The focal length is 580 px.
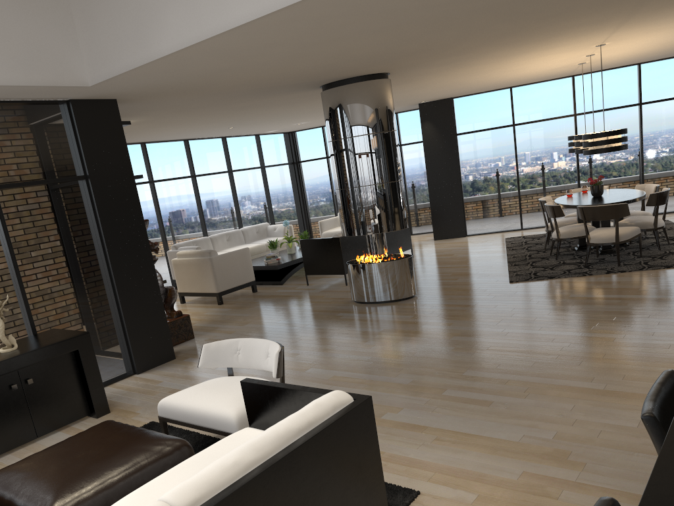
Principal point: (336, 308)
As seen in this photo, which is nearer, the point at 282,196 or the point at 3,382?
the point at 3,382

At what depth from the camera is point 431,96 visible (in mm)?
10484

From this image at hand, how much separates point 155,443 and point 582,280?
563 cm

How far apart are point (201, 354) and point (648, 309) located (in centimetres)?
419

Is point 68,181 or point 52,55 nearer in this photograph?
point 52,55

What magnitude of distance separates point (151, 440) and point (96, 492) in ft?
1.44

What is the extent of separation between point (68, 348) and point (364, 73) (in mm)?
4333

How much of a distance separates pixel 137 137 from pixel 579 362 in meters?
7.91

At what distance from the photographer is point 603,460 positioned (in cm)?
315

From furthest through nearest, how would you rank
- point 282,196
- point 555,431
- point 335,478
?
1. point 282,196
2. point 555,431
3. point 335,478

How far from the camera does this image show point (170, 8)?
414cm

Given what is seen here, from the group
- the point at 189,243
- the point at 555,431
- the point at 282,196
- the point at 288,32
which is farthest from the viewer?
the point at 282,196

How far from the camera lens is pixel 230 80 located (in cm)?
575

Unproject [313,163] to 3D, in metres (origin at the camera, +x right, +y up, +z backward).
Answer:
(-0.55, 3.41, -13.68)

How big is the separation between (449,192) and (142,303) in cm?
750

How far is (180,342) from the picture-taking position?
7.00 metres

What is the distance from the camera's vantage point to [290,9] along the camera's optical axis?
3.62 m

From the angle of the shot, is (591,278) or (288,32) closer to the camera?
(288,32)

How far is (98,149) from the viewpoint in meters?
5.63

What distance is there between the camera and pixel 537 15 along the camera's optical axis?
496cm

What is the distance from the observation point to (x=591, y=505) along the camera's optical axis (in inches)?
110

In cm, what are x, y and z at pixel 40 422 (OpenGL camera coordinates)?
(-238, -91, -467)

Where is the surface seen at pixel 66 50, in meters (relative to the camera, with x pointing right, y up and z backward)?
(-2.24, 2.13, -4.81)
